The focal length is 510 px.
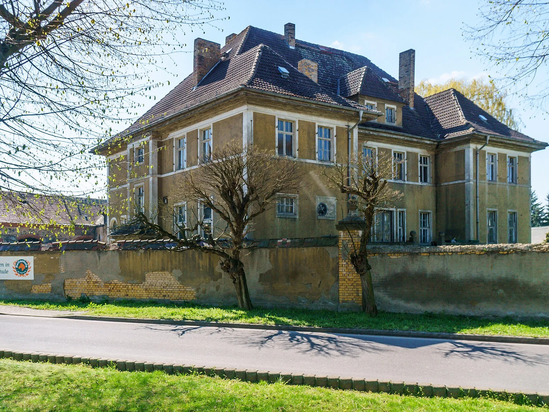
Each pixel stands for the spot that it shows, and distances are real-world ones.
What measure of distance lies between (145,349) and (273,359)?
276 centimetres

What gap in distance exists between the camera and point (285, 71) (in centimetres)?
2417

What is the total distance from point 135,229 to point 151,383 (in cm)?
1791

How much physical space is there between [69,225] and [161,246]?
982cm

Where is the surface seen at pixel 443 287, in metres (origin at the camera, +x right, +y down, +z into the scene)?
(4.91, 2.35, 14.84)

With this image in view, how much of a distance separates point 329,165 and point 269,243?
7.35 metres

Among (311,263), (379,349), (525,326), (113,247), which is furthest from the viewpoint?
(113,247)

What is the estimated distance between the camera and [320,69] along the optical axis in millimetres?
29672

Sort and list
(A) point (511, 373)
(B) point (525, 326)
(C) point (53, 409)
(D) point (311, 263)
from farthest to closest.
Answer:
(D) point (311, 263)
(B) point (525, 326)
(A) point (511, 373)
(C) point (53, 409)

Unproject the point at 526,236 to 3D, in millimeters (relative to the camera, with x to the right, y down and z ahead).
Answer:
(15797, 1925, 32062)

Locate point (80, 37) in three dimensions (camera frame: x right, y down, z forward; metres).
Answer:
(-3.30, -2.87, 8.70)

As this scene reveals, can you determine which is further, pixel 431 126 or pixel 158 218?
pixel 431 126

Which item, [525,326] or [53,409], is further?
[525,326]

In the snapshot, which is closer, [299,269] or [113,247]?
[299,269]

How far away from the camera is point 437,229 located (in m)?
31.0

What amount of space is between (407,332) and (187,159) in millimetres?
15811

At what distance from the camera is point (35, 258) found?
2155 cm

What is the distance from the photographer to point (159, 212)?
2734 centimetres

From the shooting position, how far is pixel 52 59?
8.73 m

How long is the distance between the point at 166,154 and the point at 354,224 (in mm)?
14502

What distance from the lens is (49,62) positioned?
8.78m

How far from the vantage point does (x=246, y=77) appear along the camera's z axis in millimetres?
22438

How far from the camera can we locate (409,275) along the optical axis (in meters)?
15.4
